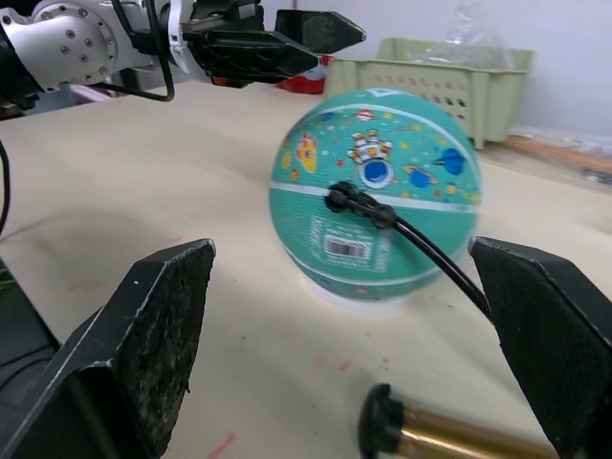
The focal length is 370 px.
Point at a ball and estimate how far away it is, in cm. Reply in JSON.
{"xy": [385, 141], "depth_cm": 24.9}
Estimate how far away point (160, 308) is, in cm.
6.8
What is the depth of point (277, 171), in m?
0.290
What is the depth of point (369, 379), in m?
0.254
